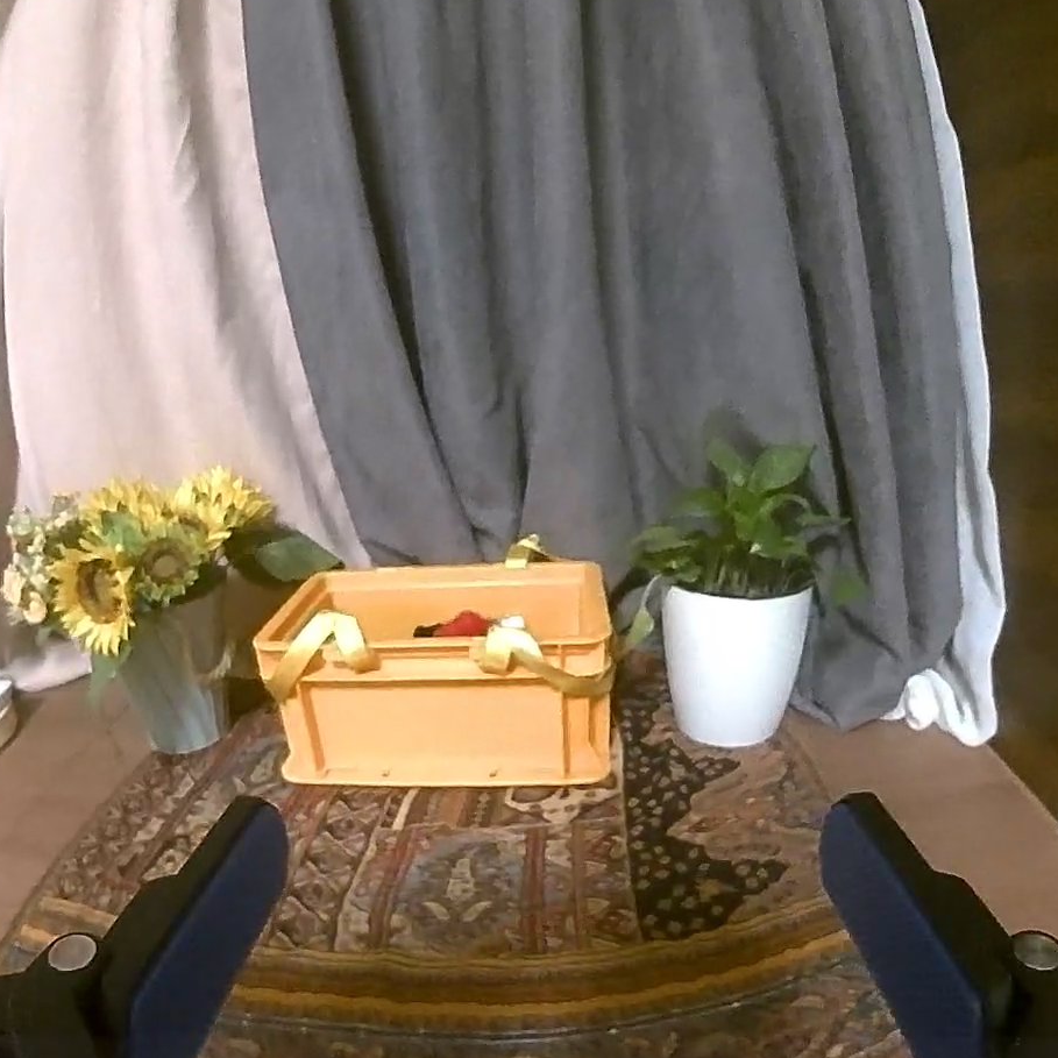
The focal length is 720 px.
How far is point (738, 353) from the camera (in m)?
0.620
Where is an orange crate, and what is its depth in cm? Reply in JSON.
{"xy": [416, 714], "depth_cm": 57.6}
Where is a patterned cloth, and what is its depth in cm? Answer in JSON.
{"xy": [519, 1039], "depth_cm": 35.6}
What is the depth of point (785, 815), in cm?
54.1
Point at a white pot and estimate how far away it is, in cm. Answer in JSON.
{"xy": [732, 651], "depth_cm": 60.0}
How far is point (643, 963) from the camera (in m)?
0.409
